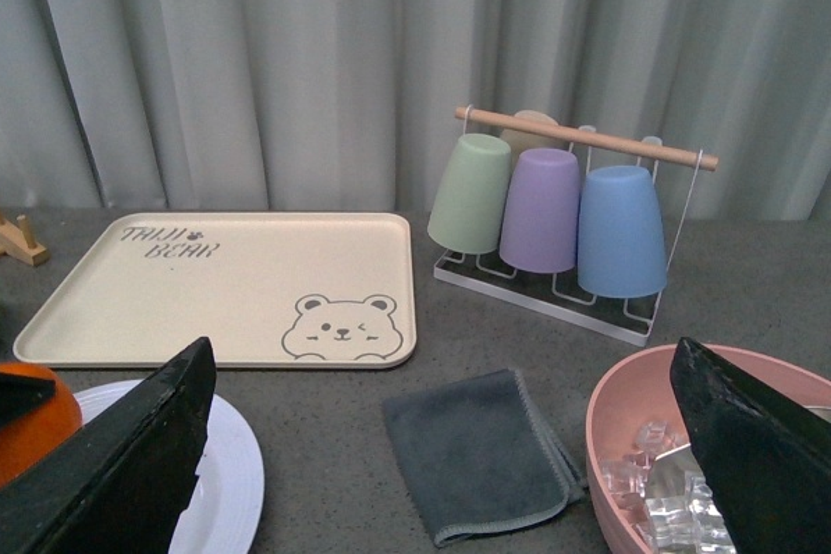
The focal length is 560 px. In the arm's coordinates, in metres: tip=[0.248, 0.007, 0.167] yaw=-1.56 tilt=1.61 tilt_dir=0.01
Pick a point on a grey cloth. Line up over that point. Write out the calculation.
Grey cloth: pixel (486, 467)
Going straight down, the gripper lands: below the picture
Gap right in the picture ≈ 0.060 m
Gap up in the picture ≈ 0.202 m
Picture right, in the arm's axes = (cos(yaw), sin(yaw)) = (cos(-1.56), sin(-1.56)) = (0.011, -1.000)
Picture up, in the arm's axes = (-sin(yaw), cos(yaw)) = (1.000, 0.011)
Move = gap right · picture right + gap up · picture up = 0.060 · (0.011, -1.000) + 0.202 · (1.000, 0.011) = (0.203, -0.058) m
New position = tip + move = (0.248, 0.007) + (0.203, -0.058) = (0.451, -0.051) m
Length of the move = √(0.203² + (-0.058)²) = 0.211 m
Already lined up (within 0.02 m)? 0.211 ≥ 0.02, so no
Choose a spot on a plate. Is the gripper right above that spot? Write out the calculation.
Plate: pixel (220, 519)
Going straight down, the gripper lands: below the picture
Gap right in the picture ≈ -0.121 m
Gap up in the picture ≈ 0.151 m
Picture right, in the arm's axes = (cos(yaw), sin(yaw)) = (cos(-1.56), sin(-1.56)) = (0.011, -1.000)
Picture up, in the arm's axes = (-sin(yaw), cos(yaw)) = (1.000, 0.011)
Move = gap right · picture right + gap up · picture up = -0.121 · (0.011, -1.000) + 0.151 · (1.000, 0.011) = (0.150, 0.123) m
New position = tip + move = (0.248, 0.007) + (0.150, 0.123) = (0.398, 0.130) m
Length of the move = √(0.150² + 0.123²) = 0.194 m
Lined up (within 0.02 m)? 0.194 ≥ 0.02, so no
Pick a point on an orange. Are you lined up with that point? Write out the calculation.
Orange: pixel (3, 455)
Going straight down, the gripper lands: below the picture
Gap right in the picture ≈ -0.216 m
Gap up in the picture ≈ 0.124 m
Picture right, in the arm's axes = (cos(yaw), sin(yaw)) = (cos(-1.56), sin(-1.56)) = (0.011, -1.000)
Picture up, in the arm's axes = (-sin(yaw), cos(yaw)) = (1.000, 0.011)
Move = gap right · picture right + gap up · picture up = -0.216 · (0.011, -1.000) + 0.124 · (1.000, 0.011) = (0.122, 0.217) m
New position = tip + move = (0.248, 0.007) + (0.122, 0.217) = (0.370, 0.224) m
Length of the move = √(0.122² + 0.217²) = 0.249 m
Lined up (within 0.02 m)? 0.249 ≥ 0.02, so no
